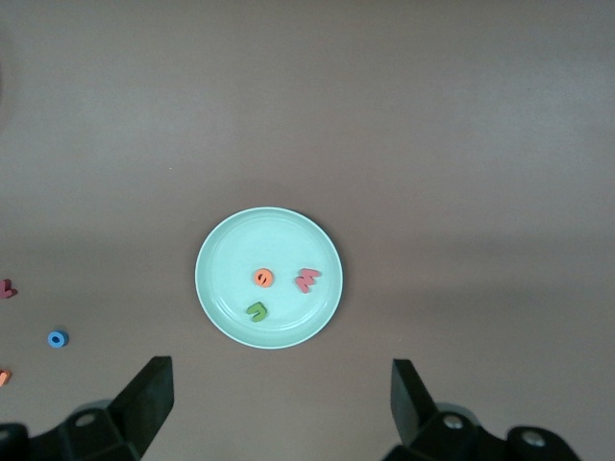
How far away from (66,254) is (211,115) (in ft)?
0.953

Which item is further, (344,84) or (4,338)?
(4,338)

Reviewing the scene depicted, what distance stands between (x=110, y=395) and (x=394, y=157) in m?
0.550

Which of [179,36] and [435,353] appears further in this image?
[435,353]

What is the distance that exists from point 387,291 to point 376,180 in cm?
15.5

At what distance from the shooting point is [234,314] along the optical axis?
52.7 cm

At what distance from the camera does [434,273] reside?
51.2 centimetres

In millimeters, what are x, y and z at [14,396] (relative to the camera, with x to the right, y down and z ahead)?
(-457, 254, 571)

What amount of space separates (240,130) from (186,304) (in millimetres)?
258

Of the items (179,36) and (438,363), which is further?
(438,363)

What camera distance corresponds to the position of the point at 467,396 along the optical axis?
541 mm

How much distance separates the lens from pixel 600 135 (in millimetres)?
473

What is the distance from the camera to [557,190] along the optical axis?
0.486m

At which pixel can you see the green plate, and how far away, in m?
(227, 259), 0.511 m

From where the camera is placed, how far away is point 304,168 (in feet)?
1.621

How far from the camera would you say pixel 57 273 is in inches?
21.01

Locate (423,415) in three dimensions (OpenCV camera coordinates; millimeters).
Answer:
(35, 56, 113)

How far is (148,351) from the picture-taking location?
0.550m
